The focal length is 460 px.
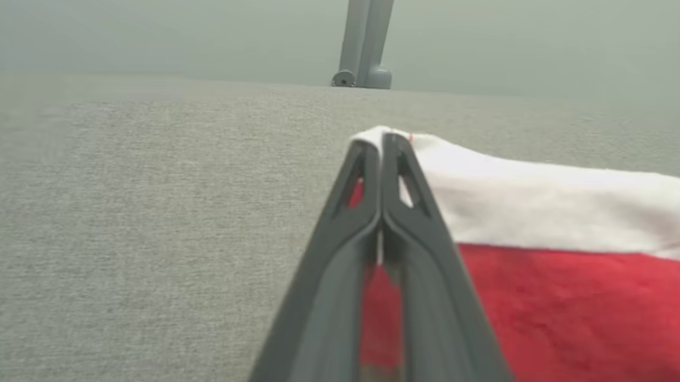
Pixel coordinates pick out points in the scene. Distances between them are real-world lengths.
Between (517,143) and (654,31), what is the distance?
24.65 inches

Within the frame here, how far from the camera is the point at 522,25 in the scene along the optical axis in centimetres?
70.6

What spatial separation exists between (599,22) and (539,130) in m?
0.492

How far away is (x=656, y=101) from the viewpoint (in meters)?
0.855

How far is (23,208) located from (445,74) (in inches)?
25.46

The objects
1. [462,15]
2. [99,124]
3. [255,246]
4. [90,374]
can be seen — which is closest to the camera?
[90,374]

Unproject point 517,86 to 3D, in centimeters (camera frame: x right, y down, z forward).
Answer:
(31.5, -18.4, 78.5)

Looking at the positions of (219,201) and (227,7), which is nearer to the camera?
(219,201)

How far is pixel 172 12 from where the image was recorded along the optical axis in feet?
1.969

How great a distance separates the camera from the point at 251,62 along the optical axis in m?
0.664

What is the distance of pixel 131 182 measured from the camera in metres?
0.259

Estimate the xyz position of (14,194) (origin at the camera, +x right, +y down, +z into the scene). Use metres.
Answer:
(-0.166, 0.002, 0.241)

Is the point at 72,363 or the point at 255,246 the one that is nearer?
the point at 72,363

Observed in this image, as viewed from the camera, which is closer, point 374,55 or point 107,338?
point 107,338

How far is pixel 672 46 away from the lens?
2.548 ft

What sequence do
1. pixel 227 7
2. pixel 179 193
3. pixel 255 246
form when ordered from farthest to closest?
pixel 227 7 → pixel 179 193 → pixel 255 246

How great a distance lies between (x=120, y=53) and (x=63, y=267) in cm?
50.2

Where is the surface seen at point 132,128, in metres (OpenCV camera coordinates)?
(-0.133, -0.041, 0.299)

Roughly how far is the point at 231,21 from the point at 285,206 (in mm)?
450

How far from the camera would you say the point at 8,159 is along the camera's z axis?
0.262 m

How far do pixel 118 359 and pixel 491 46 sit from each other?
0.700 m

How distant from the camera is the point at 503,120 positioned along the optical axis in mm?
388

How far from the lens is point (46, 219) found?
232 millimetres
